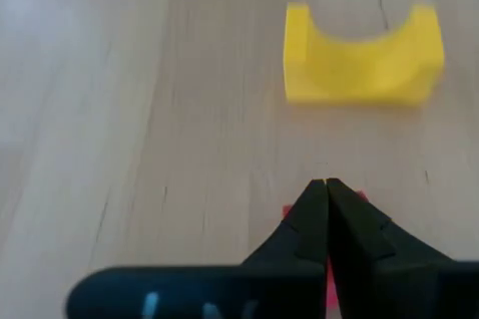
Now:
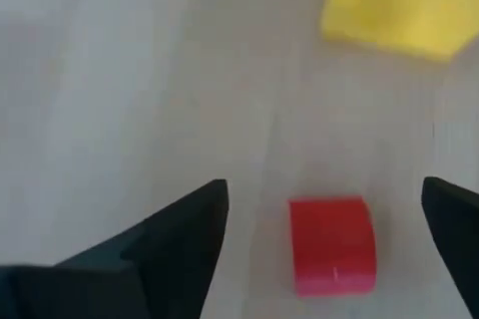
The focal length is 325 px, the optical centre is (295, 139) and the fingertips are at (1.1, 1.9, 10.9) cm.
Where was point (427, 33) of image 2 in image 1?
[390, 80]
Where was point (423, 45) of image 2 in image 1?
[388, 92]
